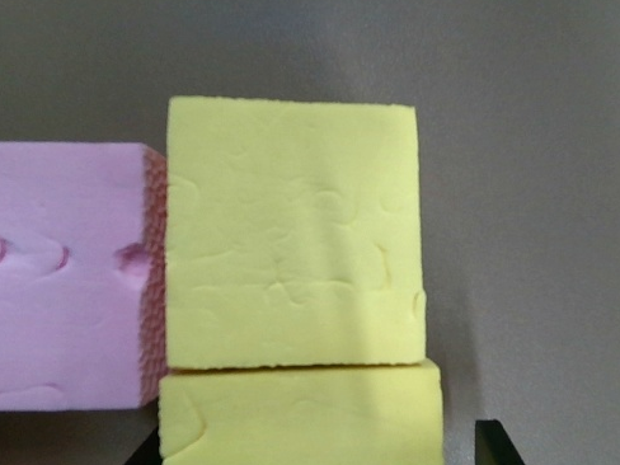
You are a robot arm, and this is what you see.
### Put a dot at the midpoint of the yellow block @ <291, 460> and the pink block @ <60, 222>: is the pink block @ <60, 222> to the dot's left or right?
Left.

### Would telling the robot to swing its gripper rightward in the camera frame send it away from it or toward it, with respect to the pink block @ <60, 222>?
Away from it.

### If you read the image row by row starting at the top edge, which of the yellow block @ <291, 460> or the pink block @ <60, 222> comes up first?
The pink block.

